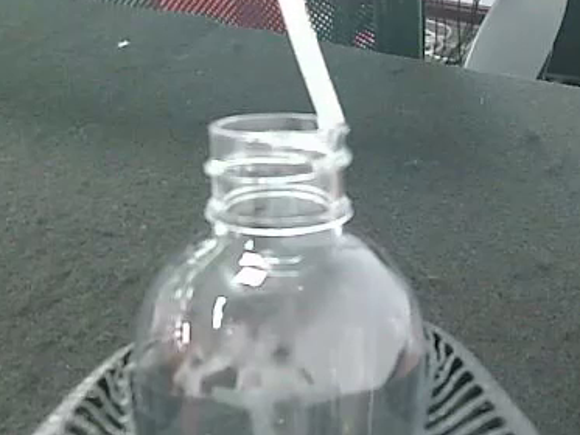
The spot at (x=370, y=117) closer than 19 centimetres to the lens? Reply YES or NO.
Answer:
NO
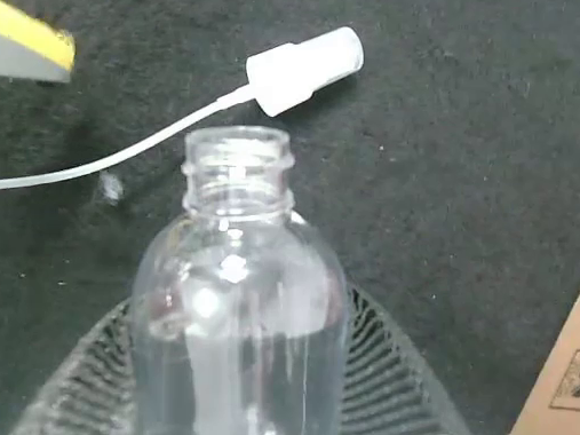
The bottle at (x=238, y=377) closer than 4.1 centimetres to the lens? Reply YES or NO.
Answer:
NO
